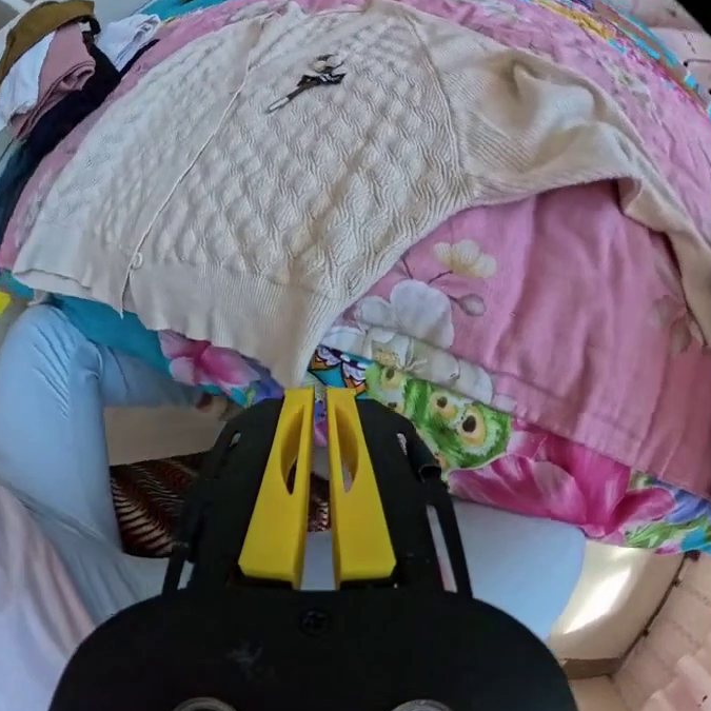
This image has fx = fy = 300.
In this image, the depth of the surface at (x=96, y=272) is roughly 32.8 cm.
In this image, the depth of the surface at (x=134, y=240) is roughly 31.3 cm.
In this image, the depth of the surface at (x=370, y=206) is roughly 26.4 cm.
